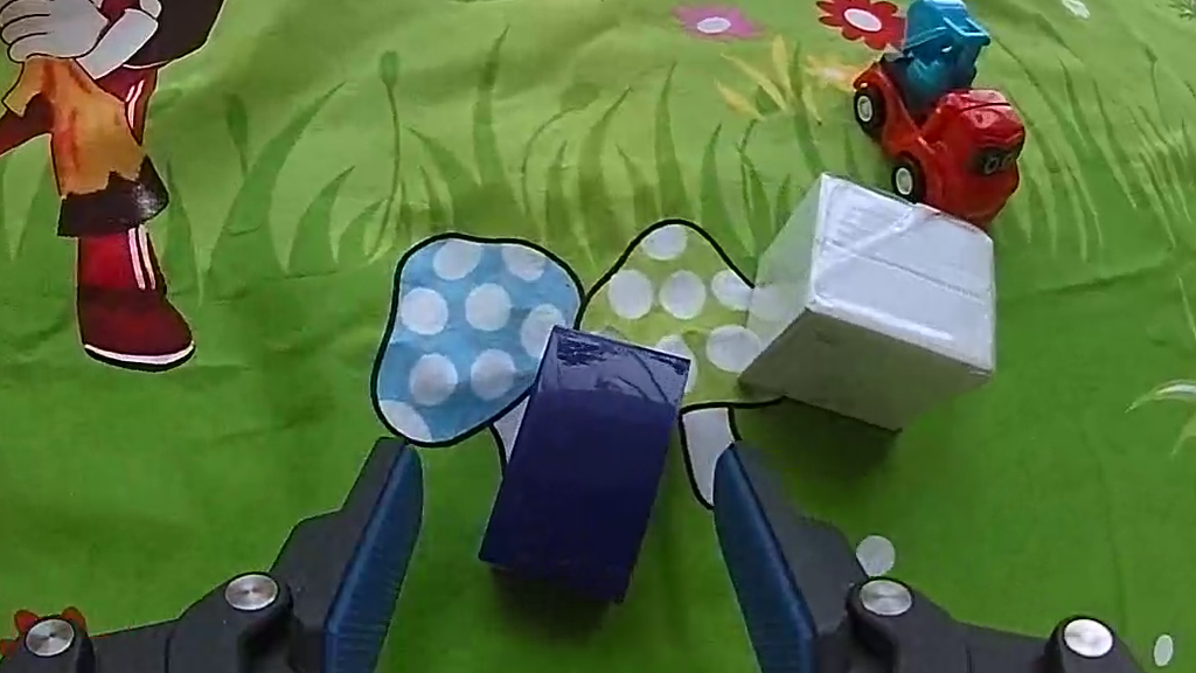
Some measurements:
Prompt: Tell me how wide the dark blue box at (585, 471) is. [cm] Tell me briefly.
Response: Roughly 2.8 centimetres.

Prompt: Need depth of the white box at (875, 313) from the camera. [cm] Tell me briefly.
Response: Estimated at 12.5 centimetres.

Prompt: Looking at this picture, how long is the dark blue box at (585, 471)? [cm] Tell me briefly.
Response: It's about 4.8 centimetres long.

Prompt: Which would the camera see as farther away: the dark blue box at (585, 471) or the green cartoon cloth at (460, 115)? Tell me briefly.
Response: The green cartoon cloth is the more distant one.

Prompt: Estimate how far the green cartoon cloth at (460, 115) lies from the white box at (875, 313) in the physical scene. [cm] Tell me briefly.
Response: Estimated: 11.6 centimetres.

